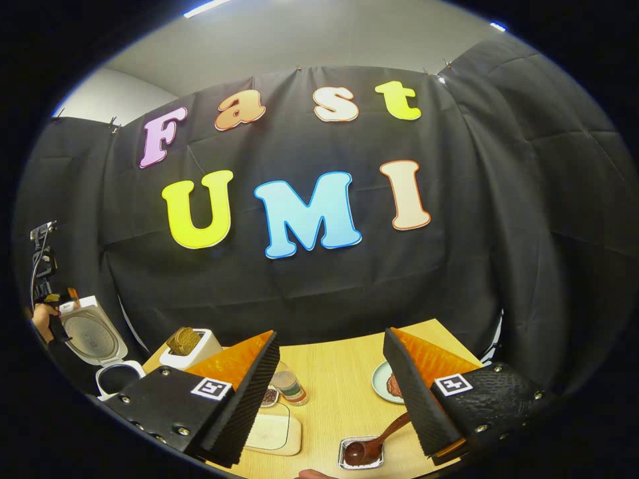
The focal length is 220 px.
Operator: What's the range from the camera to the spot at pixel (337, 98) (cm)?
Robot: Approximately 74.8 centimeters
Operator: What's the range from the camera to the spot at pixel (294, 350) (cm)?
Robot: Approximately 62.7 centimeters
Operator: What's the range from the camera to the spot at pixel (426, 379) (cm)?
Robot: Approximately 6.7 centimeters
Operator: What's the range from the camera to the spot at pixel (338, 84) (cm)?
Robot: Approximately 74.5 centimeters
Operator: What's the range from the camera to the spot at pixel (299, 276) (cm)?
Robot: Approximately 75.6 centimeters
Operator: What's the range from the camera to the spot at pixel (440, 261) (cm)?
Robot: Approximately 73.6 centimeters
